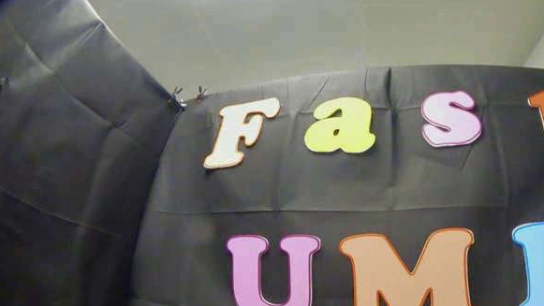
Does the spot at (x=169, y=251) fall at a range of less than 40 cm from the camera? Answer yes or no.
No.
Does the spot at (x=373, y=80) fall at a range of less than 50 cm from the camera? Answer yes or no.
No.
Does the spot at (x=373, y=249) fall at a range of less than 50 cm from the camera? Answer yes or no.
No.
